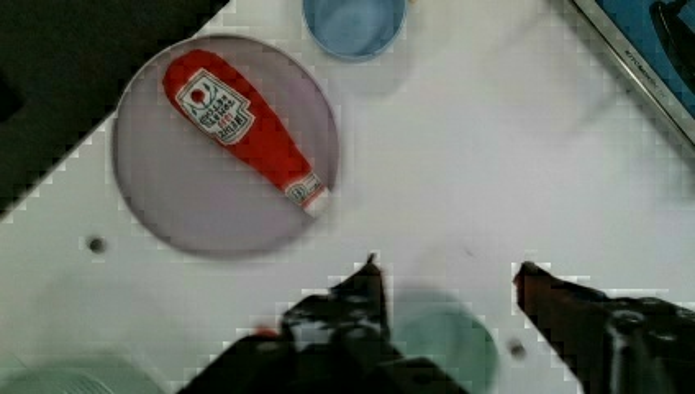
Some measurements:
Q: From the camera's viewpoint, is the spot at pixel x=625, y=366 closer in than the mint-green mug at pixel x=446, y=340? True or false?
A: True
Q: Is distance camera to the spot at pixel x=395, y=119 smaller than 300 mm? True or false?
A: False
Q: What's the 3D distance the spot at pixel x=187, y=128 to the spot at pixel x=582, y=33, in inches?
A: 18.4 in
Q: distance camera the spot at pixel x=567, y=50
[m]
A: 0.589 m
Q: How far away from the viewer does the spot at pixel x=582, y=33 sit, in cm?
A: 59.0 cm
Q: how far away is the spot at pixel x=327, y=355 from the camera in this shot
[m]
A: 0.102 m
